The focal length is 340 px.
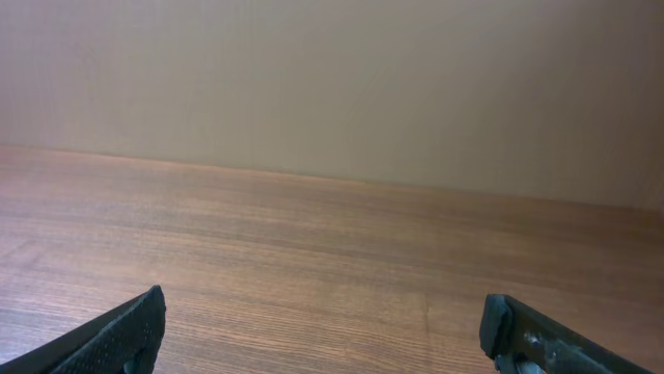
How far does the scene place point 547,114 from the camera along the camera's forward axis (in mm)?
553

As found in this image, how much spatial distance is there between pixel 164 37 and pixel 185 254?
395 millimetres

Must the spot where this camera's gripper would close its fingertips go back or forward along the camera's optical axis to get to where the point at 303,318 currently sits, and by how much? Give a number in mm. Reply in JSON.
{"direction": "forward", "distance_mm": 234}

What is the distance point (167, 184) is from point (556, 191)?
0.690 m

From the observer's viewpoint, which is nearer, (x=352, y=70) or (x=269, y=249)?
(x=269, y=249)

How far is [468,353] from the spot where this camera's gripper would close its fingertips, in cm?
26.8

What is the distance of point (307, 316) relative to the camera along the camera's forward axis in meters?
0.331

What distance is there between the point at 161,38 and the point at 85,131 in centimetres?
26.4

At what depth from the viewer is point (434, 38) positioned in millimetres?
527

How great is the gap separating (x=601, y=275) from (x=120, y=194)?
68.7 centimetres

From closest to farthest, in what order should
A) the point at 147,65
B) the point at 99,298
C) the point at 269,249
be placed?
the point at 99,298 < the point at 269,249 < the point at 147,65

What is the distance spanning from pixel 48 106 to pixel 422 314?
780mm

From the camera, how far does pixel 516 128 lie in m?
0.568

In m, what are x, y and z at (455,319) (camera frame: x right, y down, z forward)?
(0.128, 0.134, 0.337)

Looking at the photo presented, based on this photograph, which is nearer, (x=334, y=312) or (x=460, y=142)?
(x=334, y=312)

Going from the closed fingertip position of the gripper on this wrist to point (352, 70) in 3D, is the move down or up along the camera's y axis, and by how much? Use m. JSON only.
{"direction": "up", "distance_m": 0.229}

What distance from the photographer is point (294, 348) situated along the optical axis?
297 mm

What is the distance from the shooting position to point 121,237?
1.418ft

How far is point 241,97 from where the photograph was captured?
0.605 metres

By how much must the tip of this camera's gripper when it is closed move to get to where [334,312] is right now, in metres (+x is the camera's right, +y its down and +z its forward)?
(0.006, 0.092, 0.243)

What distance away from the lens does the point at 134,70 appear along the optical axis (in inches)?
23.91

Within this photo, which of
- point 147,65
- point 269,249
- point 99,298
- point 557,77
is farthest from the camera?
point 147,65

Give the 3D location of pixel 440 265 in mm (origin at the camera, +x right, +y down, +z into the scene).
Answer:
(139, 98, 417)

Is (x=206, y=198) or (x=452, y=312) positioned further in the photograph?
(x=206, y=198)

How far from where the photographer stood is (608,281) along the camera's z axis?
1.329 ft

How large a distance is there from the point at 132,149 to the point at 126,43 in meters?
0.201

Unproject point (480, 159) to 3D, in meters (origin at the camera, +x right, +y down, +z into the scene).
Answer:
(0.271, -0.047, 0.597)
